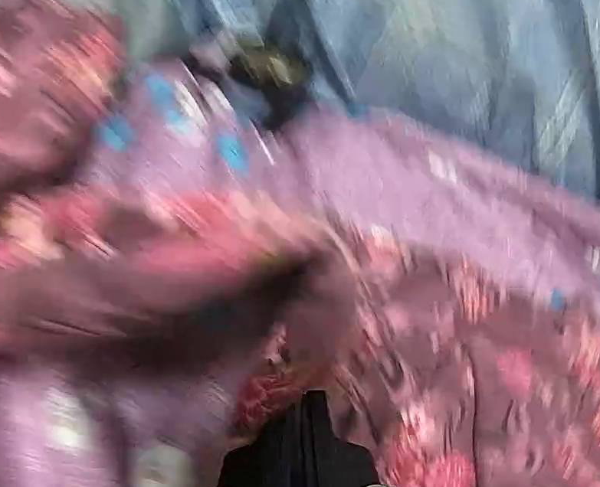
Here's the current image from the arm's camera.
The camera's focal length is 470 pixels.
### In three-dimensional space, how far apart are the spot at pixel (21, 405) and the spot at pixel (417, 219)? No need to be exact. Use a full sentence.
distance from the spot at pixel (21, 405) to the spot at pixel (417, 219) is roughly 269 mm

### Range to the spot at pixel (528, 226)? No need to be exact. Use a full sentence.
From the viewpoint of this photo, the spot at pixel (528, 226) is 361 mm away.

### does the camera sit more than 570 mm from the spot at pixel (389, 108)
True or false?
False

### Please tell me the depth of the spot at pixel (21, 405) as seen from the camera. No need to be exact. Use a full sentence.
The spot at pixel (21, 405) sits 152 mm from the camera.

### Quick one: depth of the spot at pixel (320, 122)? No need to be exact. Use a full sentence.
From the look of it, the spot at pixel (320, 122) is 373 mm from the camera.

### At what distance from the camera does the spot at pixel (457, 106) appear? No need to be exact. Use a full sentence.
The spot at pixel (457, 106) has a depth from the camera of 362 mm.

